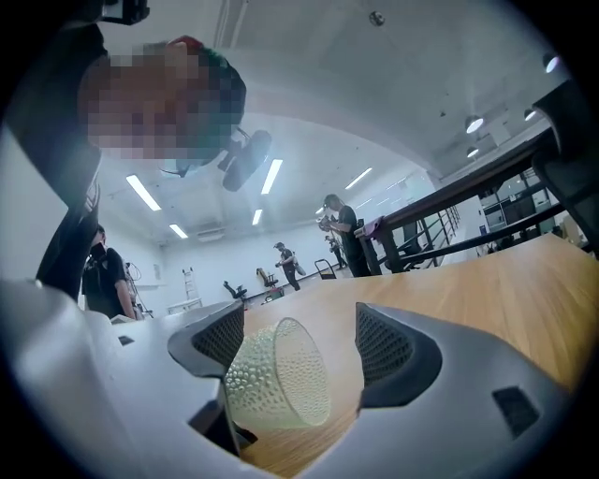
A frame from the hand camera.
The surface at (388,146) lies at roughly 181.4 centimetres from the camera.
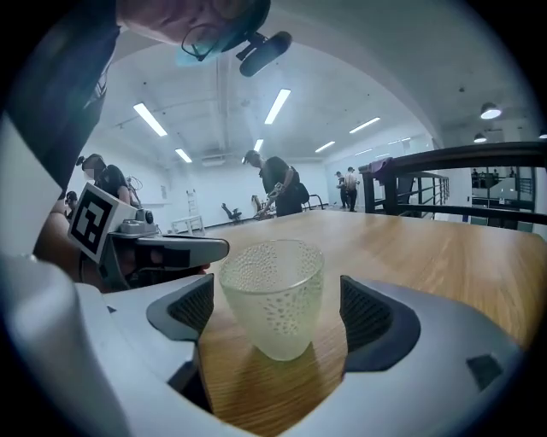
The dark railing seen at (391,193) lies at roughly 55.2 centimetres from the camera.
